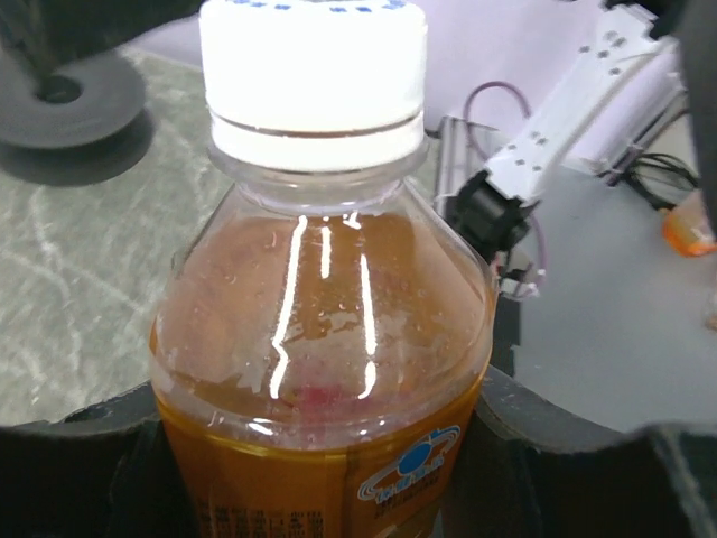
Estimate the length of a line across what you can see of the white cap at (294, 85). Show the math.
Real span ≈ 2.7 cm
Endpoints: (205, 85), (422, 85)
Apparent span = 422 - 205 = 217 px
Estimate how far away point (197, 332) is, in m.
0.066
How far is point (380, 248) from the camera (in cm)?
6.8
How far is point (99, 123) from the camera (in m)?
0.561
